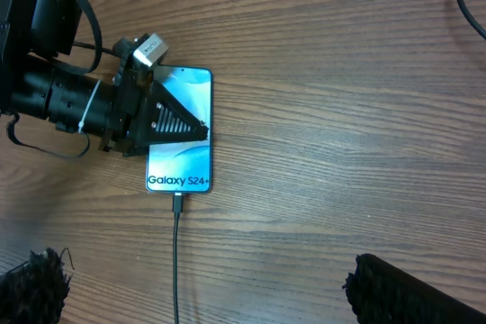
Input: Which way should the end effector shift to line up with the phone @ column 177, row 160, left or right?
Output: Left.
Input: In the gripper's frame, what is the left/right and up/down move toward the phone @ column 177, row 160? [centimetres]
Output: Left: 5 centimetres; down: 8 centimetres.
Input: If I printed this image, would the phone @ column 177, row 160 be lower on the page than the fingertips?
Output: No.
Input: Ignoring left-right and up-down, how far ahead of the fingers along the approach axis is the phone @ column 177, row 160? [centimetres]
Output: Roughly 25 centimetres.
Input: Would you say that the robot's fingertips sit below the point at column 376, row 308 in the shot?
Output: No.
